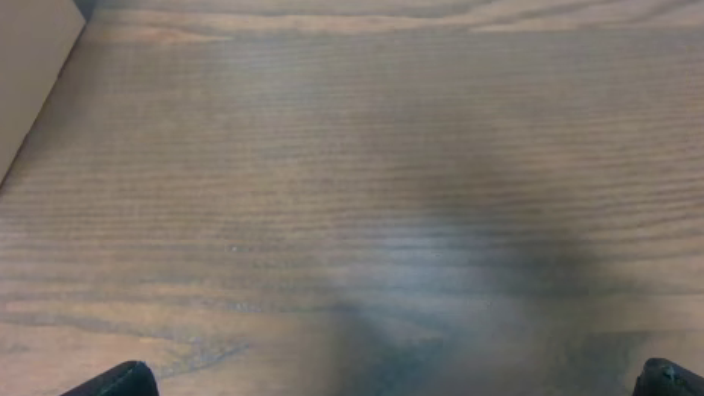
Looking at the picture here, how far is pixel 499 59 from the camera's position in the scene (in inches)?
10.61

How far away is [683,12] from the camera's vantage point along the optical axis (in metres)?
0.281

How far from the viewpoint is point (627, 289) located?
7.59 inches

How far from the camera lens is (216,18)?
12.02 inches

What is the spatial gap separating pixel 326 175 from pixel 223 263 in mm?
62

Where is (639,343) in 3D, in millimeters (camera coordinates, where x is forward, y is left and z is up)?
(181, -112, -57)

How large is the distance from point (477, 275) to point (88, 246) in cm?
17.0

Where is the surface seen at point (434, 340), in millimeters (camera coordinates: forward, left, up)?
(189, -33, -56)

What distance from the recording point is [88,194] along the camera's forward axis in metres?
0.241

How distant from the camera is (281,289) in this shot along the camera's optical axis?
0.206 m

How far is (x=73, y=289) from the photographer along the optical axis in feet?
0.703

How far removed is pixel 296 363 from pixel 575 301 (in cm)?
11.4

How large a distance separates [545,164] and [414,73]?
0.087 metres

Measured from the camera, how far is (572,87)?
0.837ft

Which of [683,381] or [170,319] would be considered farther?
[170,319]

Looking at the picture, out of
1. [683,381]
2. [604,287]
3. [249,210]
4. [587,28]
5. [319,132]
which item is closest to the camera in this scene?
[683,381]

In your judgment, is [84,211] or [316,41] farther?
[316,41]

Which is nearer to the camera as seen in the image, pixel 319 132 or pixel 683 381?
pixel 683 381

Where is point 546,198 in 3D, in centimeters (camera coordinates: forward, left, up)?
(21.9, -9.0, 0.0)

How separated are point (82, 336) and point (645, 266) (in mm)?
233

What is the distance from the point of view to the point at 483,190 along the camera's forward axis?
0.736ft

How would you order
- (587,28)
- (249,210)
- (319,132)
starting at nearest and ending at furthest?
(249,210) < (319,132) < (587,28)

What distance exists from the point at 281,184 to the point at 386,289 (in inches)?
2.84
